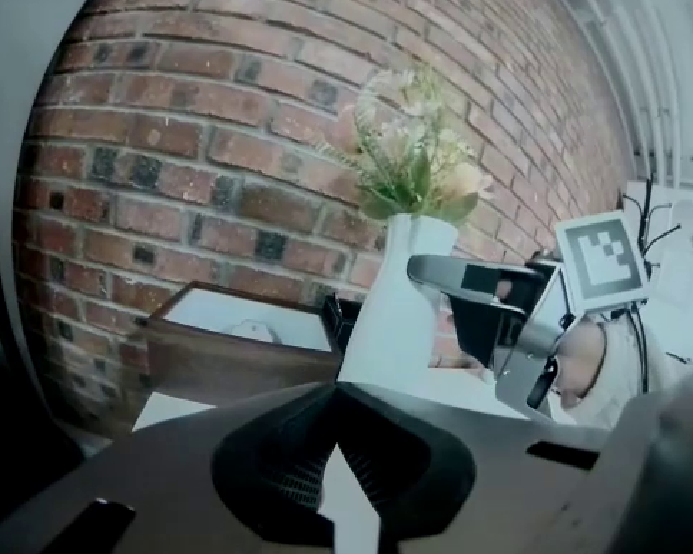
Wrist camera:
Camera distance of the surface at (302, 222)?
29.5 cm

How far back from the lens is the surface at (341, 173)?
29.2 cm

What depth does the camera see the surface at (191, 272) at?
26.2 cm

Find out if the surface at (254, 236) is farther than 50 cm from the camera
no

